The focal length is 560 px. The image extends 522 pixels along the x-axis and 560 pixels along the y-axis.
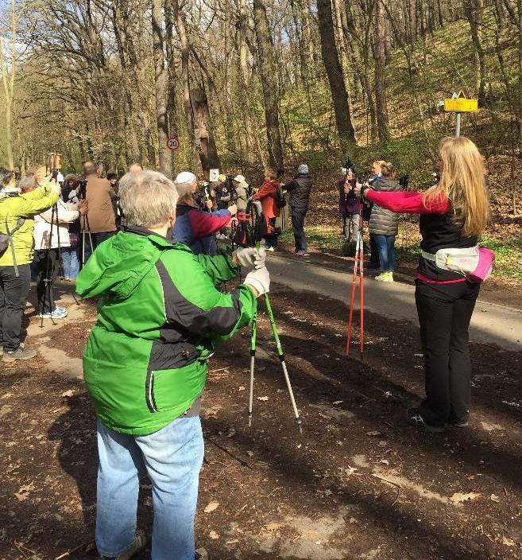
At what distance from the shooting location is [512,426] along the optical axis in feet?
14.9

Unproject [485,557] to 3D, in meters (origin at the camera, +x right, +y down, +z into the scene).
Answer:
(1.24, 1.53, 3.12)

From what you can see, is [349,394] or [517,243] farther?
[517,243]

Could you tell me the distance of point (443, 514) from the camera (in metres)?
3.49

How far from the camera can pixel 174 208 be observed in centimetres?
267

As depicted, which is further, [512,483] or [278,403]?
[278,403]

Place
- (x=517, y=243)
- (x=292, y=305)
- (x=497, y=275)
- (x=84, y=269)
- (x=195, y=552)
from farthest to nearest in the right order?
(x=517, y=243)
(x=497, y=275)
(x=292, y=305)
(x=195, y=552)
(x=84, y=269)

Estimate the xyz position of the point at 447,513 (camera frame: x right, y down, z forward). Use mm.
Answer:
(1157, 1444, 3496)

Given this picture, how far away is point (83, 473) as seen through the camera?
4.15m

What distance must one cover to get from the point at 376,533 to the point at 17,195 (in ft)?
17.5

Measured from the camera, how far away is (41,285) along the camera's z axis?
820 cm

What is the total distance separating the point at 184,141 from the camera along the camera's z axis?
33875 mm

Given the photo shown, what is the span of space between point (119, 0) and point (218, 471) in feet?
101

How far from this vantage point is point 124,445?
2736 mm

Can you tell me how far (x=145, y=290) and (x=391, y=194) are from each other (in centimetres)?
256

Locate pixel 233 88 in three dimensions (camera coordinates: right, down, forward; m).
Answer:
(-1.52, -10.41, 30.75)

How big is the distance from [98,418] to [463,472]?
8.50 feet

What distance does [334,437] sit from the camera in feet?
14.6

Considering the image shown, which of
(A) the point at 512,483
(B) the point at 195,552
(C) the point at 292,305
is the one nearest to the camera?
(B) the point at 195,552

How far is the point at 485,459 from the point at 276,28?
38.4 metres

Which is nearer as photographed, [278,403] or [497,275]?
[278,403]

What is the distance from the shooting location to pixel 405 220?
14633 millimetres

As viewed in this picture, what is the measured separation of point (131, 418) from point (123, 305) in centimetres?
51
